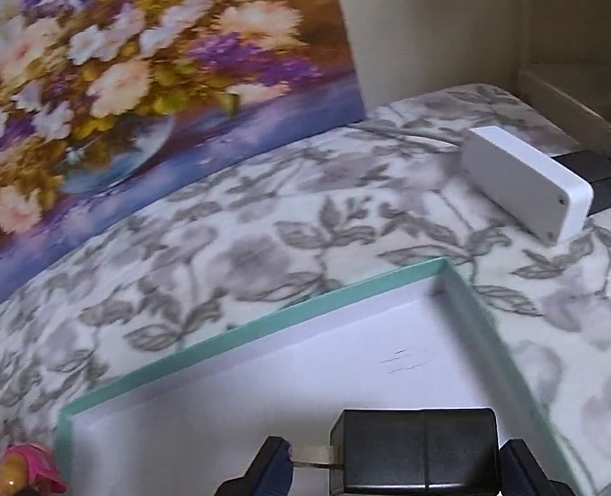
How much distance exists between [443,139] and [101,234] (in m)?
0.40

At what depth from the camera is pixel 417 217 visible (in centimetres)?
28.6

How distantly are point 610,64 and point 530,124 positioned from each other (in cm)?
34.4

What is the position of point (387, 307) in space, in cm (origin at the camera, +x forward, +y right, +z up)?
(22.9, 5.0, -3.6)

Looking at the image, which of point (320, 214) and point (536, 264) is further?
point (320, 214)

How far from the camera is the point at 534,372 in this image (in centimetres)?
17.7

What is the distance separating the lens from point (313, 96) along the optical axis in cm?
39.7

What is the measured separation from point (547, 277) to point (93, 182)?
45.8 cm

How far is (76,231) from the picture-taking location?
16.83 inches

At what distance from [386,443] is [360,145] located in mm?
324

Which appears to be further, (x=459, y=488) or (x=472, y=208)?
(x=472, y=208)

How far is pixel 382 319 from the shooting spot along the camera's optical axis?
0.23 meters

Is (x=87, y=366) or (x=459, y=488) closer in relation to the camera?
(x=459, y=488)

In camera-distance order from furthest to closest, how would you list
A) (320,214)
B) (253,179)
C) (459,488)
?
(253,179)
(320,214)
(459,488)

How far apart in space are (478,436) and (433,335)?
115mm

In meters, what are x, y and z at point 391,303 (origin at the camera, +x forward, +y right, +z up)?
(0.228, 0.052, -0.034)

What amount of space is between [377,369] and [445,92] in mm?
378

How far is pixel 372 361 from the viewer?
0.21 meters

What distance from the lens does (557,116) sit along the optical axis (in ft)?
1.32

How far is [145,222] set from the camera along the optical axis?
40.5 cm

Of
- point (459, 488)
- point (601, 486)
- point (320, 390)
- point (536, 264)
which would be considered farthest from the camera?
point (536, 264)

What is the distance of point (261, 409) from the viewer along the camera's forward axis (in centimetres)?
20.8

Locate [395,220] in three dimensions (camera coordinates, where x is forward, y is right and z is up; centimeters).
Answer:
(28.9, 6.7, 2.2)
